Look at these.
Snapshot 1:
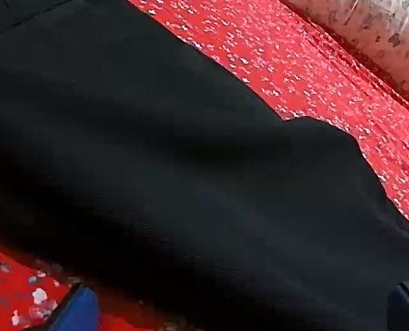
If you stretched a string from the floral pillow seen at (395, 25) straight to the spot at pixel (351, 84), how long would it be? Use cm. 39.2 cm
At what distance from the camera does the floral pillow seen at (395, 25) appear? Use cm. 97.0 cm
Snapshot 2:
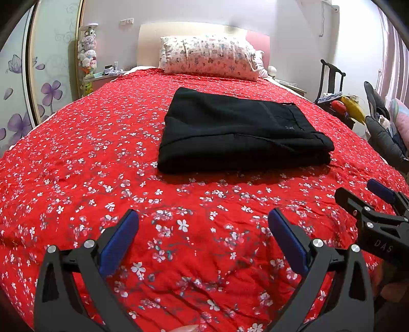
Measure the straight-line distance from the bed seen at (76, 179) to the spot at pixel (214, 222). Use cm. 18.6 cm
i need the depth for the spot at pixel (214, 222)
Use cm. 12.0 cm
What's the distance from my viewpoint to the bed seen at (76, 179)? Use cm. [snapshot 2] 16.1 cm
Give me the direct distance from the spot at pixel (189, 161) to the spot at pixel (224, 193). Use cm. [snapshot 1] 2.5 cm
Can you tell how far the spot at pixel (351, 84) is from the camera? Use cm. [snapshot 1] 76.3 cm
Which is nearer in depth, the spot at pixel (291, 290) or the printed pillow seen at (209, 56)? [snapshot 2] The spot at pixel (291, 290)
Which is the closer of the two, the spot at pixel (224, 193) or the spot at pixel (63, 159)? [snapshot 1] The spot at pixel (63, 159)
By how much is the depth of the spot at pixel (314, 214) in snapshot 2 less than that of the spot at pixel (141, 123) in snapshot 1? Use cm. 6.3 cm
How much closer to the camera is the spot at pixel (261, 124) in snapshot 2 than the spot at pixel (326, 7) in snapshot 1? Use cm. 75.3 cm
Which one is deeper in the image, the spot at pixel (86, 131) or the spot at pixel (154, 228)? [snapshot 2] The spot at pixel (86, 131)
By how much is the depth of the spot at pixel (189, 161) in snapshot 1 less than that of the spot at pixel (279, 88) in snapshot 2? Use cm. 81.3 cm
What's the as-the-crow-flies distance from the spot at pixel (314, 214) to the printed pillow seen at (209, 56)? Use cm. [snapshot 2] 108.8 cm
